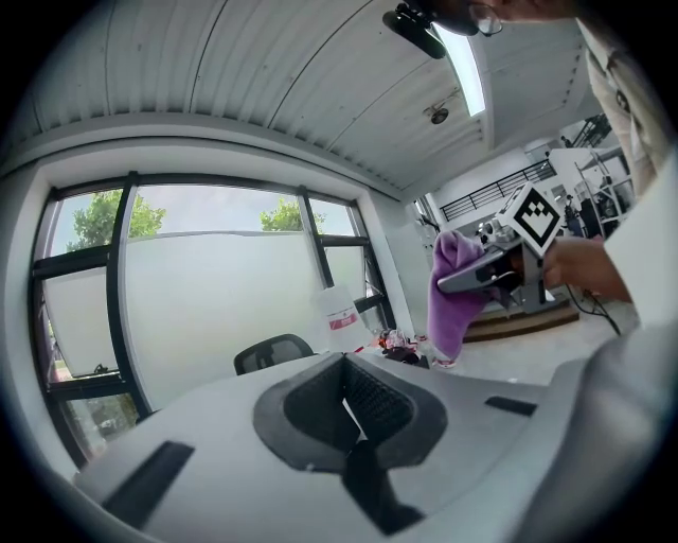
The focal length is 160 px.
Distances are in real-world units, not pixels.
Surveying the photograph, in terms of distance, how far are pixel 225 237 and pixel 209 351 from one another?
36.29 inches

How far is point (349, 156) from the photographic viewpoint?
1.877 metres

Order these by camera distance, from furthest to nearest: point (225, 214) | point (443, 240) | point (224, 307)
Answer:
1. point (225, 214)
2. point (224, 307)
3. point (443, 240)

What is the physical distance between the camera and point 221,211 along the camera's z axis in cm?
119.9

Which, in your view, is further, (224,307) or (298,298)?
(298,298)

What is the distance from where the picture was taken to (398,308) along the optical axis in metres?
2.107

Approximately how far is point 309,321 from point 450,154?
10.966 ft

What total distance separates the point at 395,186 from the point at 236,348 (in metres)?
3.503

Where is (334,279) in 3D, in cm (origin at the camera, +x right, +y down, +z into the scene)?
(-7.6, 9.9, 184.5)

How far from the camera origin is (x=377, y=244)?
2.250m

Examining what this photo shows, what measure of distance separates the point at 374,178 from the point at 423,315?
2.166 m

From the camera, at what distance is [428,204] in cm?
646.6

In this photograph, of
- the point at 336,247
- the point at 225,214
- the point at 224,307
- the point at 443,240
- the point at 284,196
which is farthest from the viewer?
the point at 336,247

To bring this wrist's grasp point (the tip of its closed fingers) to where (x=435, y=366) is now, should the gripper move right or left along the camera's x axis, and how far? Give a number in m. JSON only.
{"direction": "right", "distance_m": 1.037}

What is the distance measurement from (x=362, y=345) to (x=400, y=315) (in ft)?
4.184

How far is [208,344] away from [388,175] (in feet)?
10.655

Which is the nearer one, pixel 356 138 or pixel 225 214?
pixel 225 214

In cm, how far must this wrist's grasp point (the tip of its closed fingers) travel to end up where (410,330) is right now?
223.7

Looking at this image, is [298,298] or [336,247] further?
[336,247]

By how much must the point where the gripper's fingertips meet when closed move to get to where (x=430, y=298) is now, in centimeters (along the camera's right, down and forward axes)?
(12.9, -1.1, 11.2)

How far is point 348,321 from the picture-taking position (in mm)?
1002

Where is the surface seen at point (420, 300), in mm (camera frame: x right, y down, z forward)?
(996, 374, 1864)

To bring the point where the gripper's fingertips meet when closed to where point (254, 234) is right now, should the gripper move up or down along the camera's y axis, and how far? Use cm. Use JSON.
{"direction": "up", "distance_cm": 38.9}

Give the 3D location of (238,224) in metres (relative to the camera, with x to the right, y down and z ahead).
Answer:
(-0.931, -0.427, 1.283)

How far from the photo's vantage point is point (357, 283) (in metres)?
2.121

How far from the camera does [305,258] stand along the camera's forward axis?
1.658 meters

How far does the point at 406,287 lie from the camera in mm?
2002
